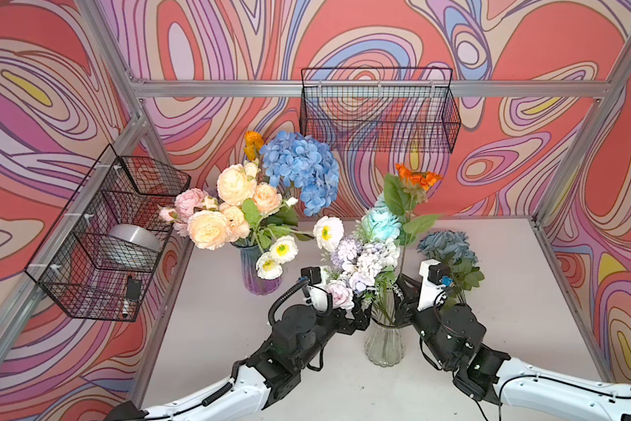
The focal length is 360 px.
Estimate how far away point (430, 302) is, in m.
0.687
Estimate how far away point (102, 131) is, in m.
0.835
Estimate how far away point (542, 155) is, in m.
1.114
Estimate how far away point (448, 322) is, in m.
0.584
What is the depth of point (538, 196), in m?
1.237
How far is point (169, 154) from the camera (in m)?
1.075
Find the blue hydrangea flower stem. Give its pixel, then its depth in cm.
(304, 163), 71.8 cm
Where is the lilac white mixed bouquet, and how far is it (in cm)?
(361, 264), 63.9 cm
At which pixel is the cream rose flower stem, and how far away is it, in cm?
(236, 184), 69.5 cm
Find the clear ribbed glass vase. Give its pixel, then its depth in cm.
(385, 345), 86.6 cm
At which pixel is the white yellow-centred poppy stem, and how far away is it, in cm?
(328, 231), 62.0 cm
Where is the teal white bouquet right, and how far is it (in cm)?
(453, 249), 101.4 cm
